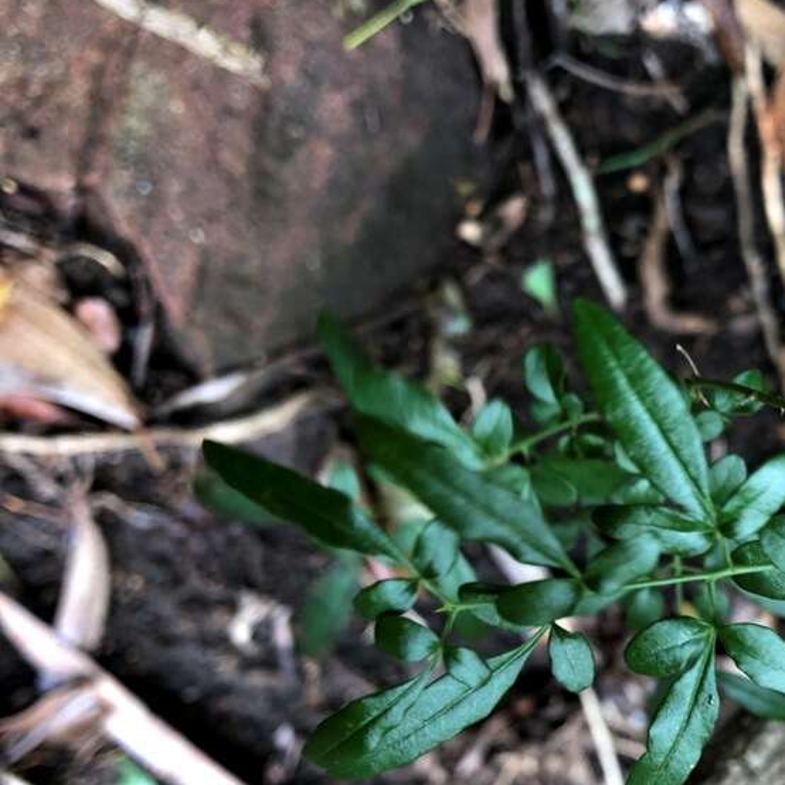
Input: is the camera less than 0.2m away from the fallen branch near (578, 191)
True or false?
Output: false
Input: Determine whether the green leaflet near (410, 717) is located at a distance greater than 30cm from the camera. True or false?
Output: false
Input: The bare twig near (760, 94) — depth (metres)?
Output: About 0.361m.
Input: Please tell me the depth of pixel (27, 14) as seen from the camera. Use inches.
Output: Maybe 11.8in.
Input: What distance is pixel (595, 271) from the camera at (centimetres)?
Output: 36.5cm or so.
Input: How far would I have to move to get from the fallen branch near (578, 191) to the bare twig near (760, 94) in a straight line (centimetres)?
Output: I get 4.6cm.
